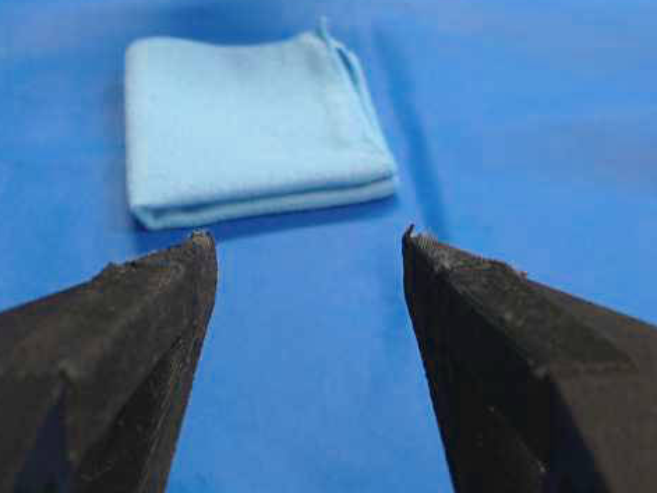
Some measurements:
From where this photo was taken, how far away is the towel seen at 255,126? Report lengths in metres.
around 0.499 m
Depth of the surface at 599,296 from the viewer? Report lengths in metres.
around 0.435 m
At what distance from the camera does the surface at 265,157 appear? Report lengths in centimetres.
around 47.9 cm
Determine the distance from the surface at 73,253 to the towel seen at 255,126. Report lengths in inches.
around 4.9 in
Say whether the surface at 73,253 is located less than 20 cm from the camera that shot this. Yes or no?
no
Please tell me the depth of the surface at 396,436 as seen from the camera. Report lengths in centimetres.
around 37.9 cm
